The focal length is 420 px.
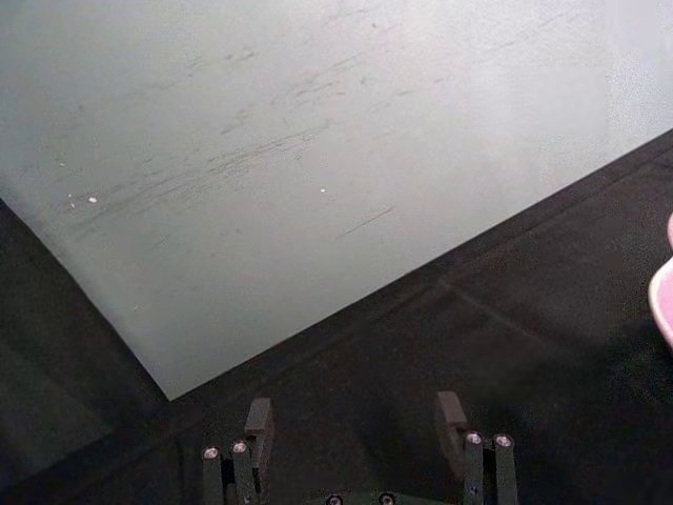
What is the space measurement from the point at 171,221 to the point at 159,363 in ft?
0.833

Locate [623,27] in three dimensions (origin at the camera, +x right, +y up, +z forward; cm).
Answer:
(57.3, 44.0, 82.6)

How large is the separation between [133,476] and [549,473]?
0.320 meters

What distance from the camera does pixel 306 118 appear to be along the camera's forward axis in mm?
670

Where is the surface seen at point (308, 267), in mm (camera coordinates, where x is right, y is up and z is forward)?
(-53, -39, 752)

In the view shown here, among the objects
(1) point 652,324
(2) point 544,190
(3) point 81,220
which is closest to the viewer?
(1) point 652,324

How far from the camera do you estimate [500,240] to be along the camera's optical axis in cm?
43.5

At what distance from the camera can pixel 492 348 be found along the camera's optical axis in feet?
1.084

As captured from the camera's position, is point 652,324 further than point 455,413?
Yes

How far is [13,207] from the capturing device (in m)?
0.574

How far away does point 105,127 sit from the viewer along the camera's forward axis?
58.1 centimetres

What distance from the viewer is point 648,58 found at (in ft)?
2.857

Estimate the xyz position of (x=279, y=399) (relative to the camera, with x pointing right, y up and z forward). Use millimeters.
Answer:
(-51, -133, 359)

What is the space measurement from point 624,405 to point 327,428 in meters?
0.202

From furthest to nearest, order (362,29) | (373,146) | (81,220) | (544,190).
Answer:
(544,190) > (373,146) > (362,29) > (81,220)

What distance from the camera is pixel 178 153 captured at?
623mm

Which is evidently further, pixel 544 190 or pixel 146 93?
pixel 544 190

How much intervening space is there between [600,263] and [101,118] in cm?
63.5

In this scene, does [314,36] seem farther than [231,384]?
Yes

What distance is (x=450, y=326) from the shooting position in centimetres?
36.4

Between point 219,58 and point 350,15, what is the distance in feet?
0.710

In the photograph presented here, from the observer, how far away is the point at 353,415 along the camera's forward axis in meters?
0.319

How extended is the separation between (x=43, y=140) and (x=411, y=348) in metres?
0.561
